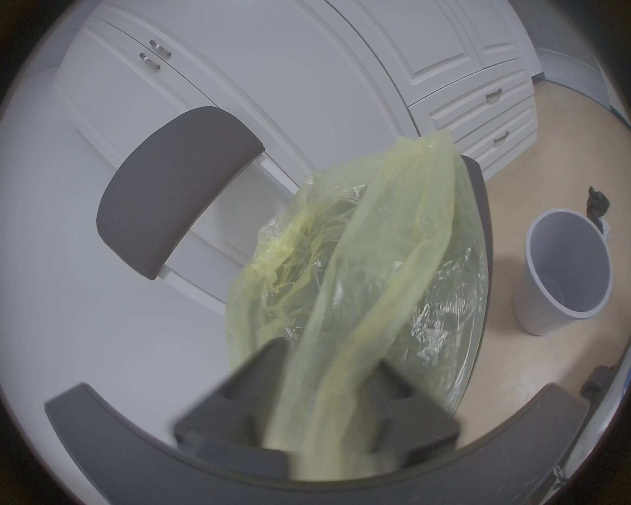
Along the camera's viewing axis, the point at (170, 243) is 26.2 cm out.
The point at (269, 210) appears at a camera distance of 53.5 cm.
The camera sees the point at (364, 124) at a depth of 38.8 cm.
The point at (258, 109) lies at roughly 34.2 cm from the camera.
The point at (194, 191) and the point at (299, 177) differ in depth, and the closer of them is the point at (194, 191).
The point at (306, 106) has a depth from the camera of 34.9 cm.
